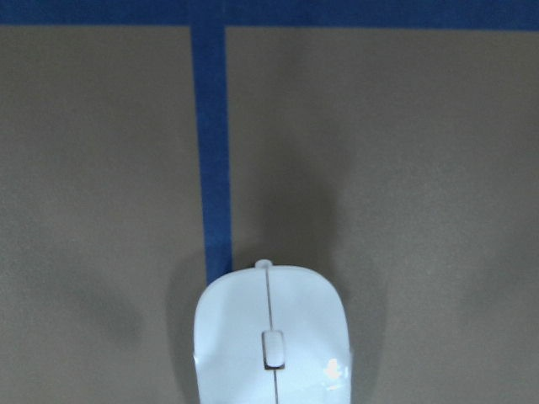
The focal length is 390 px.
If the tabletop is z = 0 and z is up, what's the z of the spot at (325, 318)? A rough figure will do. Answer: About 17 millimetres
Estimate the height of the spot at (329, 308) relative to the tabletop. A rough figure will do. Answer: About 16 millimetres
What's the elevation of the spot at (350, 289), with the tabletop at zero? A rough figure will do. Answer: About 0 millimetres
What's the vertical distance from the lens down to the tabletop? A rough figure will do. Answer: About 125 millimetres
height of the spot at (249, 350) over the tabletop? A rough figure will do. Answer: About 20 millimetres
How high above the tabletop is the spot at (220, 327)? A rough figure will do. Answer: About 17 millimetres
